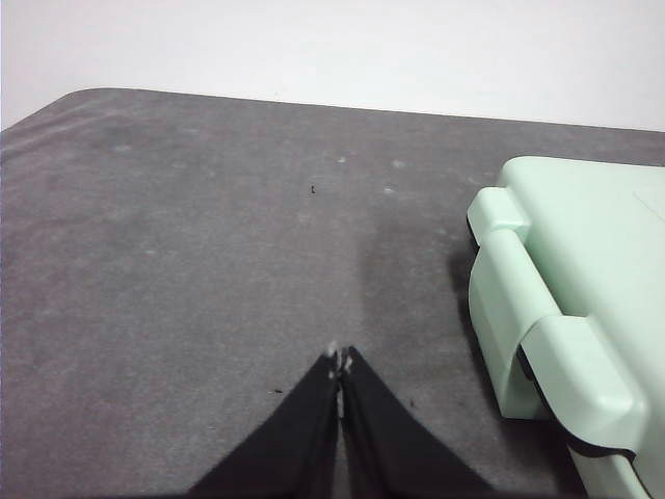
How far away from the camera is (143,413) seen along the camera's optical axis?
234 mm

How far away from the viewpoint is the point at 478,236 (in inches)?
11.26

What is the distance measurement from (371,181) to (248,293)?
21.2 centimetres

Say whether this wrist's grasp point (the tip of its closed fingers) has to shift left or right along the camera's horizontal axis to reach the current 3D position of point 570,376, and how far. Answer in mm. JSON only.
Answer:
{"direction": "right", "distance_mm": 86}

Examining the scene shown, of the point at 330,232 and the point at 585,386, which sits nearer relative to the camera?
the point at 585,386

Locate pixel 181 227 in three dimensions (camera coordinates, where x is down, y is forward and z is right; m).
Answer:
(-0.018, 0.378, -0.127)

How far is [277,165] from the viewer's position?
49.2 centimetres

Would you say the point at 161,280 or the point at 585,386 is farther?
the point at 161,280

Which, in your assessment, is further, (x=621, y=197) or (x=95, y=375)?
(x=621, y=197)

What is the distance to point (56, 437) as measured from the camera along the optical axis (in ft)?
0.720

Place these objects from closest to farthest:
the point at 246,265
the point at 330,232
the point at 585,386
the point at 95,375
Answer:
the point at 585,386, the point at 95,375, the point at 246,265, the point at 330,232

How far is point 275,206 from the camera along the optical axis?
42.0 centimetres

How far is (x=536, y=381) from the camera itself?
0.196 meters

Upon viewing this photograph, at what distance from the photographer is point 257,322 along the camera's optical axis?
0.294m

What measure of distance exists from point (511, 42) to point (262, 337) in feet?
1.828

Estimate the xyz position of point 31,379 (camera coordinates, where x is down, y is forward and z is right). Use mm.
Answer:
(67, 245, -159)

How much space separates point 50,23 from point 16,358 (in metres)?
0.544

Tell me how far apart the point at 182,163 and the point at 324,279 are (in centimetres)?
23.1

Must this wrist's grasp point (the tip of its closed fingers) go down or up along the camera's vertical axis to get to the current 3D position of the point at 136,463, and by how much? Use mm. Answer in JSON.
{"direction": "down", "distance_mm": 66}

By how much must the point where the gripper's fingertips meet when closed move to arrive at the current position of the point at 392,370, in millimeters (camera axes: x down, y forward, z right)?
(40, 148, 29)

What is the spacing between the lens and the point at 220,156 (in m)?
0.501

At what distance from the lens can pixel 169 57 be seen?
0.641 meters

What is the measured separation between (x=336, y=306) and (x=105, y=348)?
0.139 metres

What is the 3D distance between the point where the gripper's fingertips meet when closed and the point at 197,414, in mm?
144

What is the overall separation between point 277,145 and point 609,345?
42.5 cm

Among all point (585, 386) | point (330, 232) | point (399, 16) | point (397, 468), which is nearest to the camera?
point (397, 468)

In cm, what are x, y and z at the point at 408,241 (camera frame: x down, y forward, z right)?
(-0.7, 38.9, 5.6)
